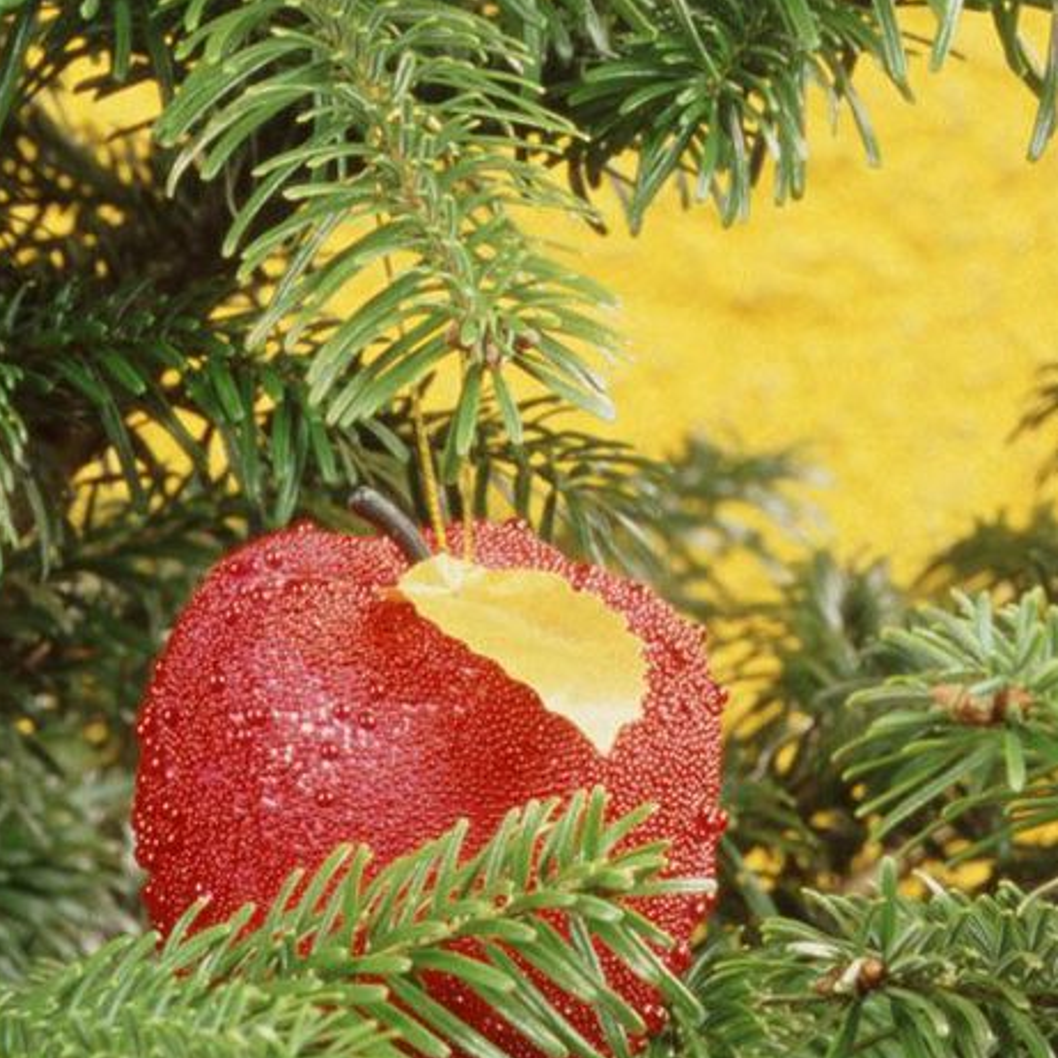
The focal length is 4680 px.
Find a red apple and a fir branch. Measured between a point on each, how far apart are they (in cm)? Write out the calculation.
Red apple: at (395, 742), depth ≈ 56.3 cm
Fir branch: at (375, 143), depth ≈ 54.1 cm
Offset in the image plane ≈ 7.1 cm
Depth offset = 56.3 - 54.1 = 2.2 cm
Total distance = sqrt(offset in the image plane^2 + depth offset^2) = sqrt(7.1^2 + 2.2^2) = 7.4 cm
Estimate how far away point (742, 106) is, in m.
0.62
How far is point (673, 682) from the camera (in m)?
0.58
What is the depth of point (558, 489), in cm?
71.4
